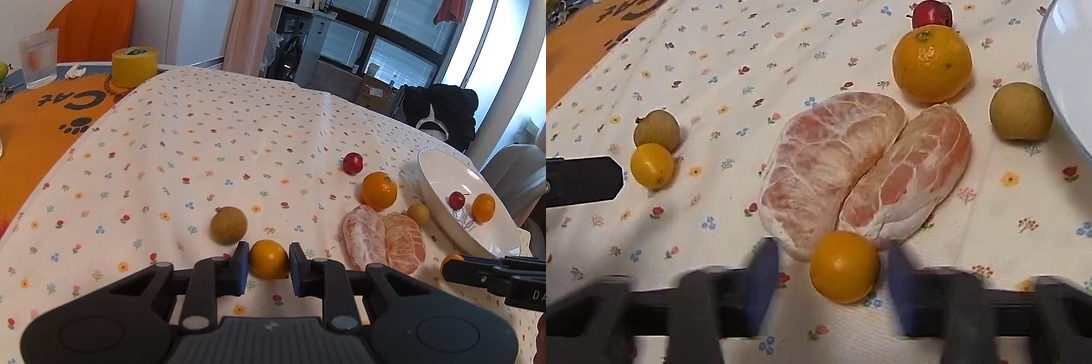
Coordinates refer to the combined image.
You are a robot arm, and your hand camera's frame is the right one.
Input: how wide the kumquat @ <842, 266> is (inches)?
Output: 1.0 inches
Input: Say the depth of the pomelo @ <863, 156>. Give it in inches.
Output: 8.0 inches
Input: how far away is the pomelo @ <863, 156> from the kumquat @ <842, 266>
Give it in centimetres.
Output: 6.1 centimetres
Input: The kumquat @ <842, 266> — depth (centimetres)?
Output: 15.5 centimetres
